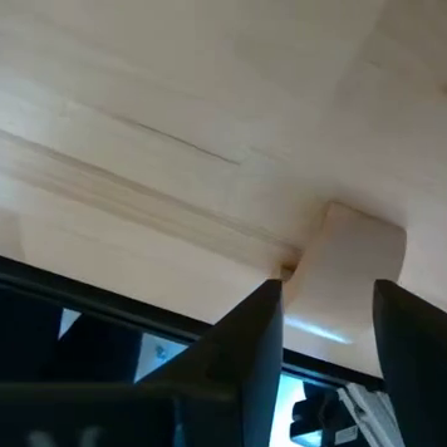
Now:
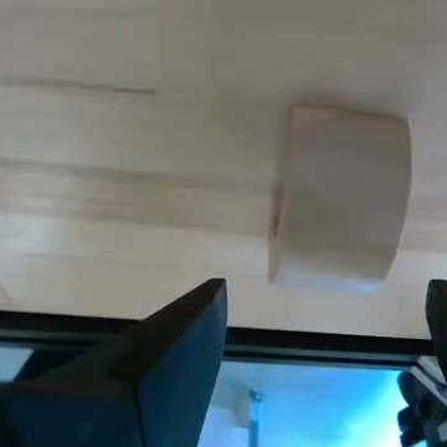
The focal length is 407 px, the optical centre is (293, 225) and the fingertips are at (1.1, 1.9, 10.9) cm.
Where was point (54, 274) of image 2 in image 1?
[68, 245]
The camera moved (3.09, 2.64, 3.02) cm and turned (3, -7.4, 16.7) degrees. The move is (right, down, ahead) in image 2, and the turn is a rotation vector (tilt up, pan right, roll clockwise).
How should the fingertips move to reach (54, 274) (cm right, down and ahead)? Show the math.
Match in image 1: (68, 245)
Lens distortion: small
With the camera's turn undone = (68, 245) rotated by (-3, 7.4, -16.7) degrees = (147, 318)
Disparity in x = 147 − 54 = 93 px
Pixels from centre = 147 − 293 = -146 px
Depth = (focal length × move right − pixels from centre × move ahead) / disparity = (407 × 3.09 − (-146) × 3.02) / 93 = (1257.63 − (-440.92)) / 93 = 1698.55 / 93 = 18.3 cm
Right of the camera ≈ -10.9 cm
Down from the camera ≈ 2.2 cm
Offset = (right, down, depth) − fingertips = (-10.9, 2.2, 18.3) − (1.1, 1.9, 10.9) = (-12.0, 0.3, 7.4) cm
Between the fingers? no
